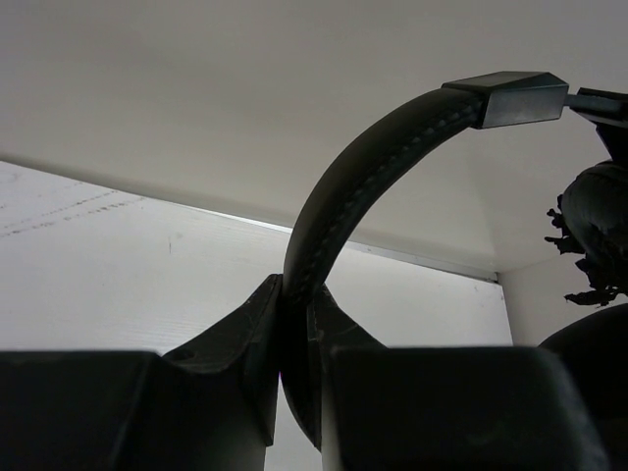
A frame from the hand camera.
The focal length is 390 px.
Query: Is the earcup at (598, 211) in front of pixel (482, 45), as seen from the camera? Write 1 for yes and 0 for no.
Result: 1
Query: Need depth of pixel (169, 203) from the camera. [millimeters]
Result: 558mm
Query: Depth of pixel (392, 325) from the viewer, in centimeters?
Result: 72.0cm
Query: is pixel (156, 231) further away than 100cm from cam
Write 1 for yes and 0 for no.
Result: 0
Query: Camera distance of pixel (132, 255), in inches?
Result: 20.0in
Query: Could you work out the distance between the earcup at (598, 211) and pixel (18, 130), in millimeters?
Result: 532mm
